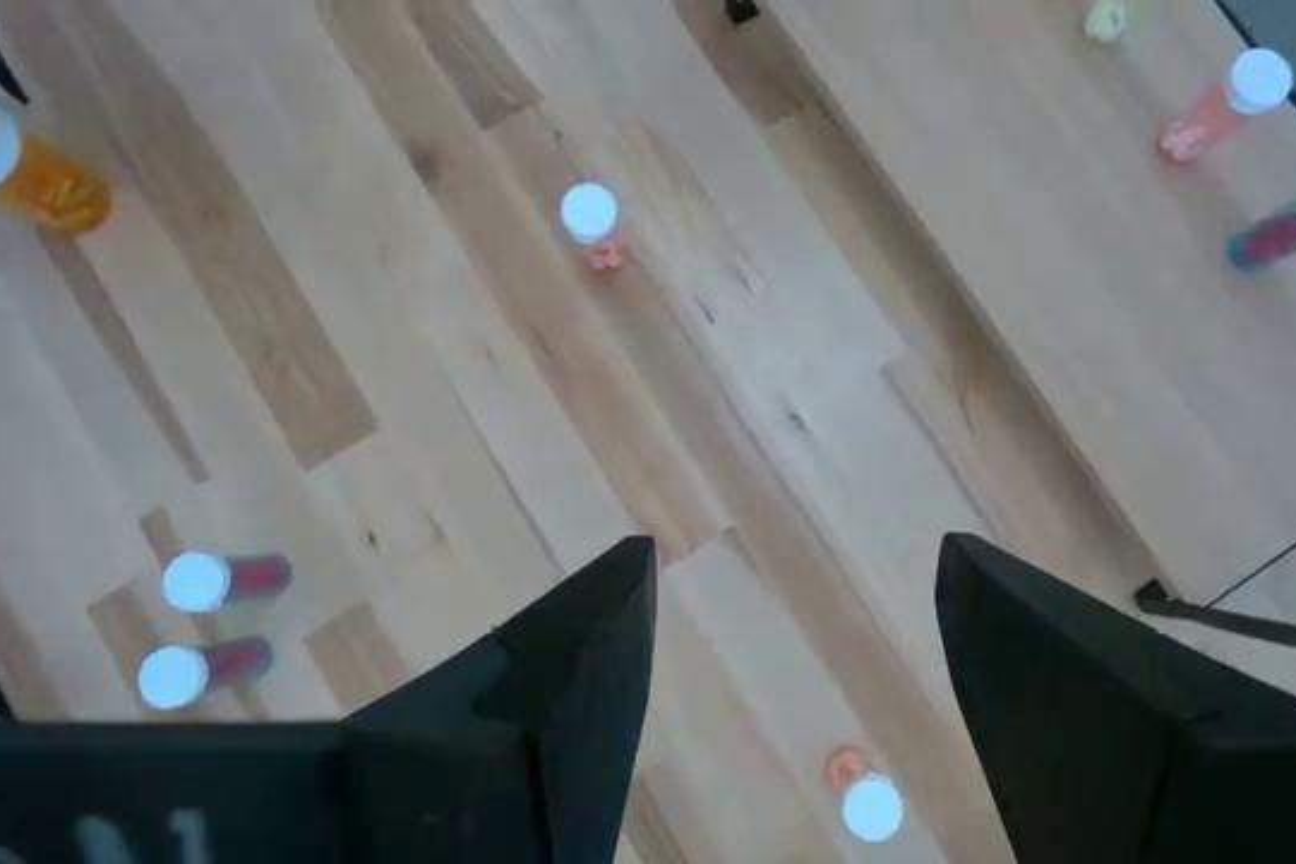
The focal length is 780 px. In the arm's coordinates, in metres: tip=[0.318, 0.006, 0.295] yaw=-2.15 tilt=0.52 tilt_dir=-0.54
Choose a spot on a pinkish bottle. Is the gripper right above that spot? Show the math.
Pinkish bottle: pixel (1254, 87)
Going straight down, the gripper lands at: (756, 564)
Gap right in the image ~ 0.214 m
Gap up in the image ~ 0.204 m
Image right, in the arm's axes = (cos(yaw), sin(yaw)) = (cos(-2.15), sin(-2.15)) = (-0.547, -0.837)
Image up, in the arm's axes = (-sin(yaw), cos(yaw)) = (0.837, -0.547)
Move = gap right * image right + gap up * image up = 0.214 * (-0.547, -0.837) + 0.204 * (0.837, -0.547) = (0.054, -0.291) m
New position = tip + move = (0.318, 0.006) + (0.054, -0.291) = (0.372, -0.285) m
Distance to move = sqrt(0.054**2 + (-0.291)**2) = 0.296 m
Lined up (within 0.02 m)? 0.296 >= 0.02, so no
